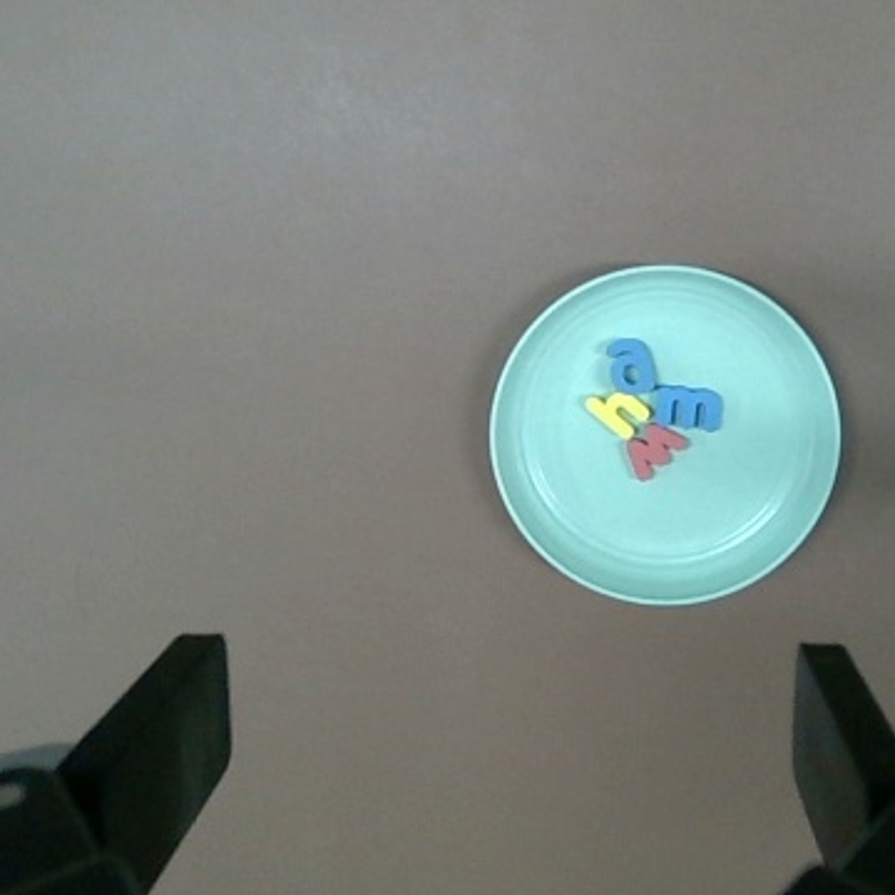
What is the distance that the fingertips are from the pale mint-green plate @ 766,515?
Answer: 429 mm away.
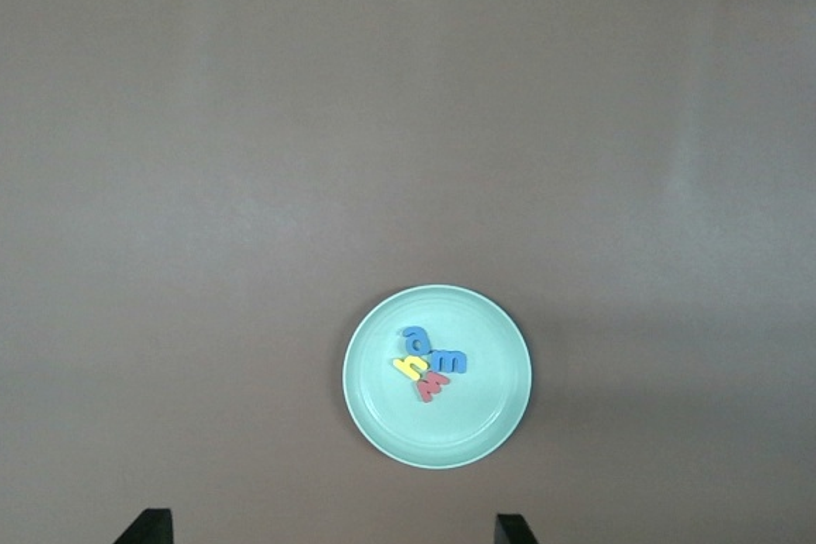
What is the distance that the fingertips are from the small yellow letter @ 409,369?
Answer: 441 mm away.
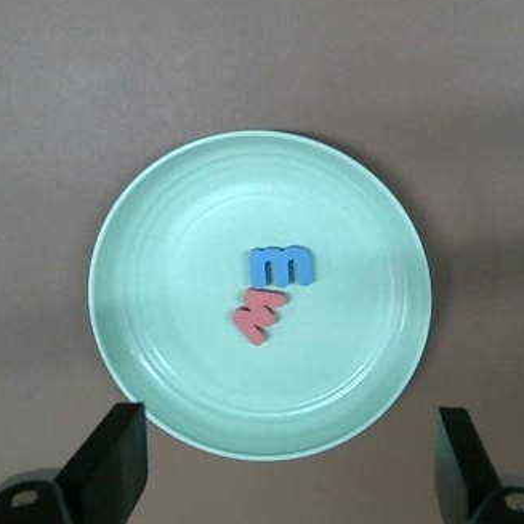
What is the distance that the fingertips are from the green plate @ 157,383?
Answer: 248 mm away.
